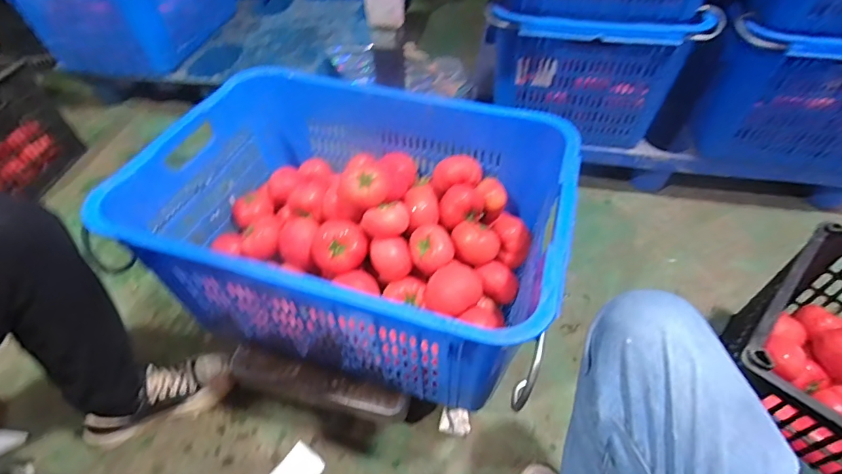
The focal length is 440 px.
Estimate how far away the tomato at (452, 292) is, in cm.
67.6
